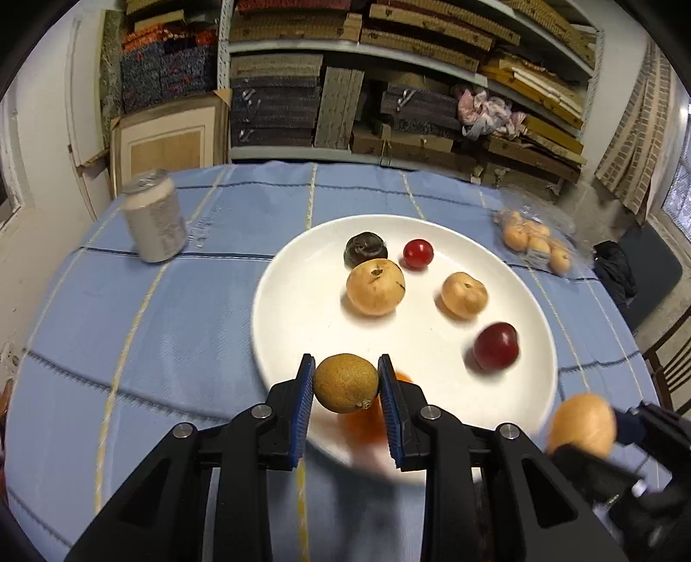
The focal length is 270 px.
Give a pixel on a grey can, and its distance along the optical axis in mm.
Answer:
[156, 216], 203 mm

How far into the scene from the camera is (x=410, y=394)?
0.296 feet

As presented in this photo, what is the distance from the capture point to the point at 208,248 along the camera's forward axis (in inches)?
10.42

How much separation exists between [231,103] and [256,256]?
3.489ft

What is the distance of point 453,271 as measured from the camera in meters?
0.270

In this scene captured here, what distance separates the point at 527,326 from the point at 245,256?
0.965 feet

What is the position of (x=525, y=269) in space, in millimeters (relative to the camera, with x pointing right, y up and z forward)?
(259, 36, 321)

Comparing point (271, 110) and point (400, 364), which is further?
point (271, 110)

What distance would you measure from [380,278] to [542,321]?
0.546ft

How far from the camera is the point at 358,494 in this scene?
13.3cm

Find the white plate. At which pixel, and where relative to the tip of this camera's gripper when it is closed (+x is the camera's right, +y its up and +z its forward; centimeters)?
[302,277], offset (-3.8, 4.9, 9.6)

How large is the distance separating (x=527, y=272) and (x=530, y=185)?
120.6 centimetres

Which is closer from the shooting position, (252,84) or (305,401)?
(305,401)

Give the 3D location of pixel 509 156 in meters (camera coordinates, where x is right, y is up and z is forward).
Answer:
(0.772, 0.653, 0.965)

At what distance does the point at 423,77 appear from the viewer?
2.824ft

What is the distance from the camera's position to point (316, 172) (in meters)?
0.408

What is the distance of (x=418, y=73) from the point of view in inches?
33.39

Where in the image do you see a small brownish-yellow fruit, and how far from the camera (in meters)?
(341, 385), 0.104 meters

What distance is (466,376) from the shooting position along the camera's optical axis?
0.193 metres

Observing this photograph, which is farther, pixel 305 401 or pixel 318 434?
pixel 318 434
